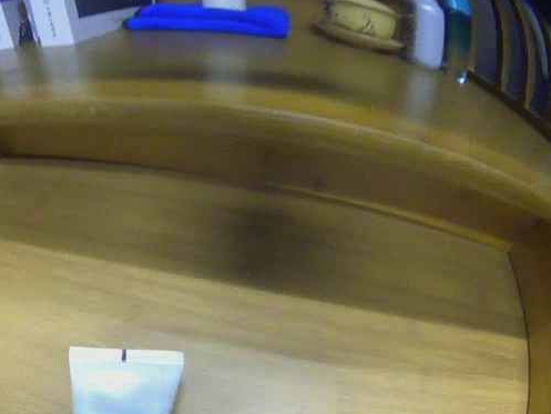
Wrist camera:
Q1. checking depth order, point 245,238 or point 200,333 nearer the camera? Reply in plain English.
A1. That would be point 200,333.

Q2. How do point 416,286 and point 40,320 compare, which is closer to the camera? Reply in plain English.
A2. That would be point 40,320.

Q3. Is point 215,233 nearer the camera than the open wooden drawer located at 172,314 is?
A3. No

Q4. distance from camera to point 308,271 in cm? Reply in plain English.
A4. Its depth is about 22.6 cm.

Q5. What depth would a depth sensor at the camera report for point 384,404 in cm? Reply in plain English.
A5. Roughly 16.6 cm from the viewpoint.

